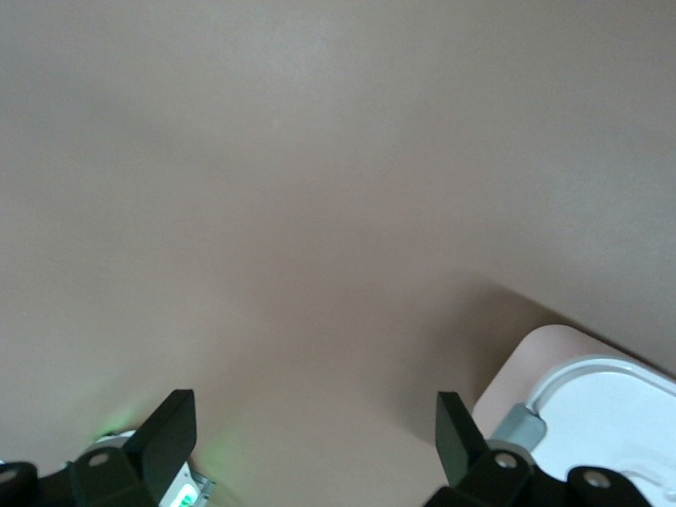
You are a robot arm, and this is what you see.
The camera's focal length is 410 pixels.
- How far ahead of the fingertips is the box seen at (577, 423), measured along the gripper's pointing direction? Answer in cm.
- 21.4 centimetres
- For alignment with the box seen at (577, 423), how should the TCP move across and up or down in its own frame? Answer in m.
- right: 0.235 metres, down: 0.115 metres
